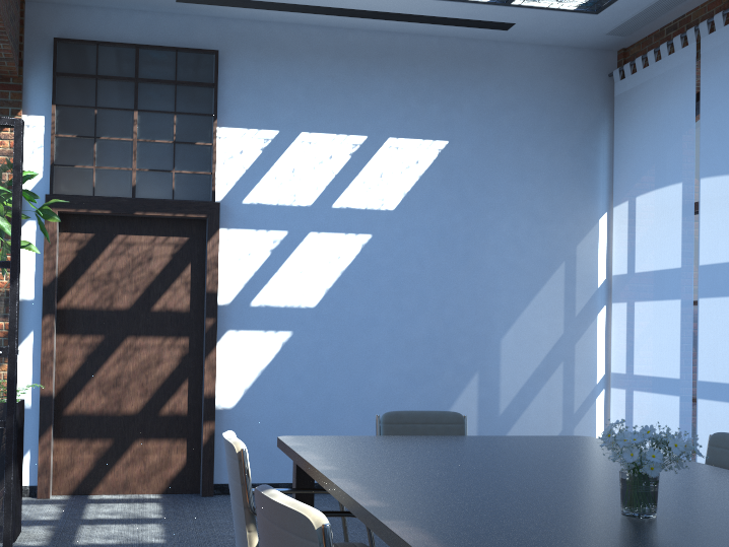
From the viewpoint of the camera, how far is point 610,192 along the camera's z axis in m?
8.38

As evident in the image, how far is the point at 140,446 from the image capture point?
23.9 feet

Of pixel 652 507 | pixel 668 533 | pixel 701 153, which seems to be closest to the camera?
pixel 668 533

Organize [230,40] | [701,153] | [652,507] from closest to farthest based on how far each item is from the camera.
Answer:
[652,507] < [701,153] < [230,40]

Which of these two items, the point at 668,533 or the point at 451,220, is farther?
the point at 451,220

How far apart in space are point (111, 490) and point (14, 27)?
3.75 m

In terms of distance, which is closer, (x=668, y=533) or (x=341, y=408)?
(x=668, y=533)

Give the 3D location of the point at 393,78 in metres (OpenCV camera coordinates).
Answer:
(0.25, -1.69, 7.94)

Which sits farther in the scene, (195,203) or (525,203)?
(525,203)

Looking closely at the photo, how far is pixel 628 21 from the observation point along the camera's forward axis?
25.2ft

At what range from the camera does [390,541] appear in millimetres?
2546

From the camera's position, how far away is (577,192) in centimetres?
830

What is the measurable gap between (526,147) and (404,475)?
17.0ft

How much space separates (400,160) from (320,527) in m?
5.94

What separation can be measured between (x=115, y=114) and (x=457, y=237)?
310cm

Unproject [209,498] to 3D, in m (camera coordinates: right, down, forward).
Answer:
(-1.26, 1.83, 7.18)

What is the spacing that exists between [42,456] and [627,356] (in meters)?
4.98

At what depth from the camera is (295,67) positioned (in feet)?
25.4

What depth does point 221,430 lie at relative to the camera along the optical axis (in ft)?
24.3

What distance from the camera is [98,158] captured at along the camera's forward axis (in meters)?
7.25

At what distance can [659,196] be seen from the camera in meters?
7.55

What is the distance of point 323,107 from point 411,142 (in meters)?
0.83

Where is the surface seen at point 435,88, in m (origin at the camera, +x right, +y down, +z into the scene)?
(0.61, -1.62, 8.03)
